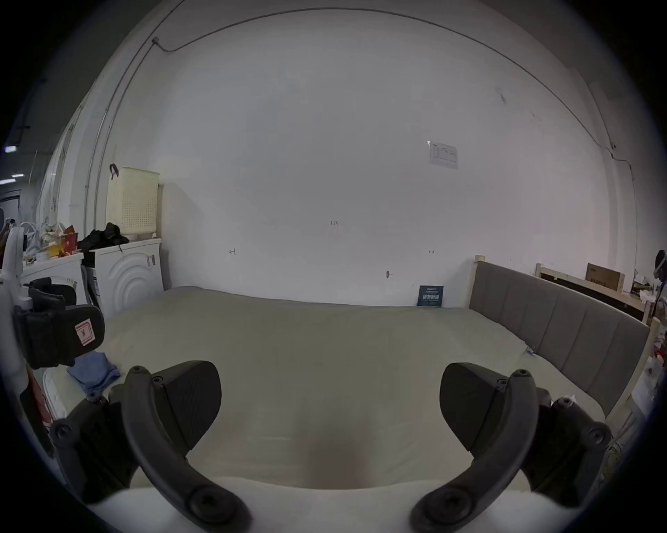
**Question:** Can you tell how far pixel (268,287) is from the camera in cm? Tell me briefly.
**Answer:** Somewhere near 117.4 cm.

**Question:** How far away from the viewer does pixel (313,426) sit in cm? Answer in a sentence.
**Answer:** The depth is 34.3 cm.

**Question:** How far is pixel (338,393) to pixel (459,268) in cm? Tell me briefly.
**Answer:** 109.5 cm or so.

